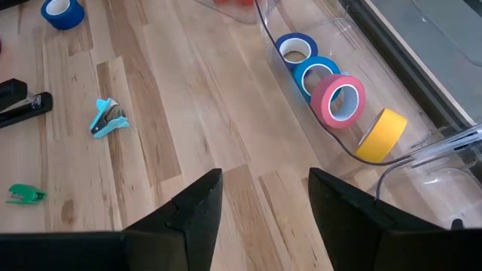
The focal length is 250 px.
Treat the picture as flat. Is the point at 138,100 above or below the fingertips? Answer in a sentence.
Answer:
The point at 138,100 appears above the fingertips in the picture.
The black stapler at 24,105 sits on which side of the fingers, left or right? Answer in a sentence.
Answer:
In this image, the black stapler at 24,105 sits on the gripper's left.
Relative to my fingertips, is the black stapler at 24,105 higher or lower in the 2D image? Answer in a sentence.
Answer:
The black stapler at 24,105 is higher in the 2D image.
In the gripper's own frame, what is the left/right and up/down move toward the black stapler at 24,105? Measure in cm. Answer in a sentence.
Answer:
The alignment correction needed for the black stapler at 24,105 in the tool frame is 33.8 centimeters left and 2.8 centimeters down.
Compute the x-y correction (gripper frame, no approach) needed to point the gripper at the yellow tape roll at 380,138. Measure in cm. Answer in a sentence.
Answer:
The in-plane displacement from the gripper axis to the yellow tape roll at 380,138 amounts to 12.6 centimeters right and 3.3 centimeters down.
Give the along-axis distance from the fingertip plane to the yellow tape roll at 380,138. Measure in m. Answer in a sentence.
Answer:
The forward distance from the fingertips along the gripper's axis to the yellow tape roll at 380,138 is 0.133 meters.
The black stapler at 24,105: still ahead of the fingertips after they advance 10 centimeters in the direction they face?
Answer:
Yes
